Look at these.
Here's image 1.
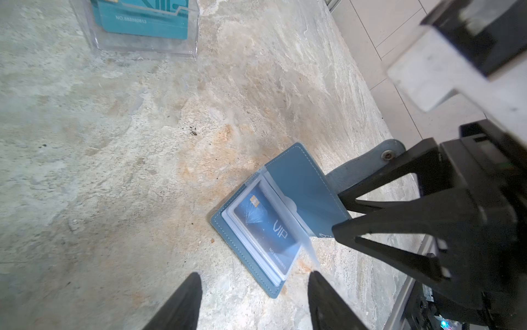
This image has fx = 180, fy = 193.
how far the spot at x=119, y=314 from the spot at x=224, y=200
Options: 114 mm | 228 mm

114 mm

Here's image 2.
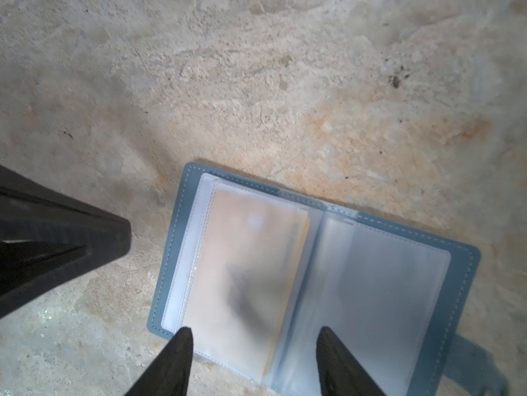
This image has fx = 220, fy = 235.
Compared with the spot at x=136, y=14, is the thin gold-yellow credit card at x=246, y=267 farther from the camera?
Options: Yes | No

No

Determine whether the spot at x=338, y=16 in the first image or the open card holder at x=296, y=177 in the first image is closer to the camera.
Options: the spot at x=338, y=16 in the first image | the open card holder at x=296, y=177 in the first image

the open card holder at x=296, y=177 in the first image

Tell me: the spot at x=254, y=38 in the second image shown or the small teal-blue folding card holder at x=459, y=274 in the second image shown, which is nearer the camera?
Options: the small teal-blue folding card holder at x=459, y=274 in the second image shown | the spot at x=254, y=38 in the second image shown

the small teal-blue folding card holder at x=459, y=274 in the second image shown

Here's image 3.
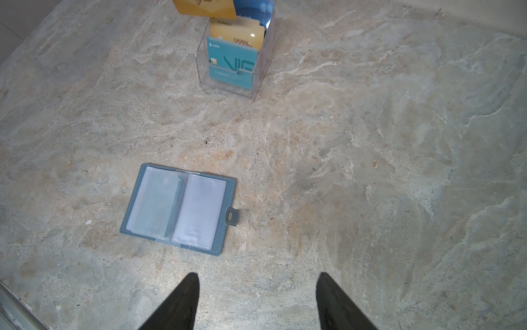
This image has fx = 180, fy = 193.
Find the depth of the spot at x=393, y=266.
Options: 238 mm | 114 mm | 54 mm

238 mm

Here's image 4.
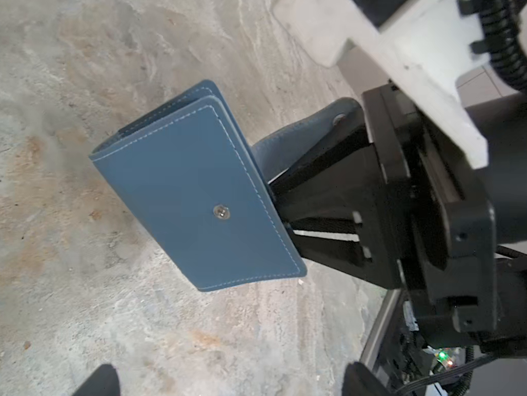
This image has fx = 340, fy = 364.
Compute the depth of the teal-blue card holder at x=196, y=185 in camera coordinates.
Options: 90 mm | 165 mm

165 mm

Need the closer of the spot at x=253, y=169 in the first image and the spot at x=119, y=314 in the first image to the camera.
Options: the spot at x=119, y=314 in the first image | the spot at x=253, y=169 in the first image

the spot at x=119, y=314 in the first image

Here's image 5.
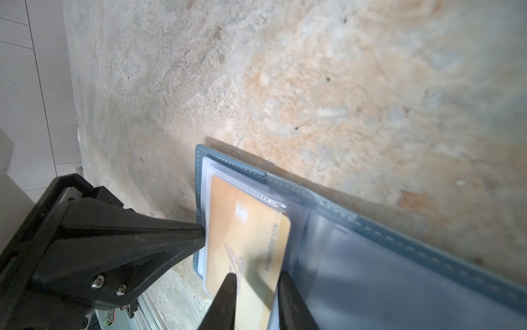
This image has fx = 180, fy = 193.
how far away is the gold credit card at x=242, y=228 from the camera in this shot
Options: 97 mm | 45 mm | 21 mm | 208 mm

97 mm

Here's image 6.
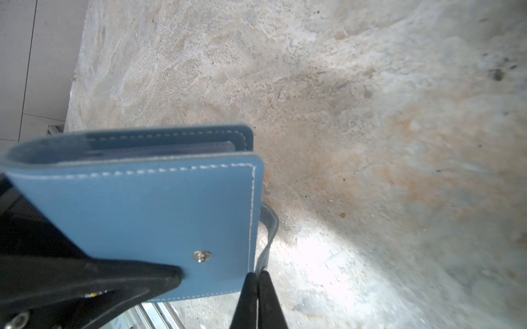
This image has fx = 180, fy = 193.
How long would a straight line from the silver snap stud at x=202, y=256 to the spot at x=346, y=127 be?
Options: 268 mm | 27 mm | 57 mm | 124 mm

124 mm

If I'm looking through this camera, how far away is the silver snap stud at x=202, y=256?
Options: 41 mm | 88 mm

88 mm

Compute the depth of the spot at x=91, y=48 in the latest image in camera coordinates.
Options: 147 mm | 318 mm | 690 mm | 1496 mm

318 mm

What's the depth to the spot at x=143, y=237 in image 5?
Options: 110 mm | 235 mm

110 mm

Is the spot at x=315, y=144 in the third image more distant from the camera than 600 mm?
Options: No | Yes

No

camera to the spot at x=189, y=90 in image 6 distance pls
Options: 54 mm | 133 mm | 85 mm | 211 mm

211 mm

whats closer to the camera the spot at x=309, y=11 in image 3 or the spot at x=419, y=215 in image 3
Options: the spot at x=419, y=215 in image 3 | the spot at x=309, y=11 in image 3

the spot at x=419, y=215 in image 3

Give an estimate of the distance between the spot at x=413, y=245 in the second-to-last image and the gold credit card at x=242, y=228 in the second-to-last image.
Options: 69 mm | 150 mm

69 mm

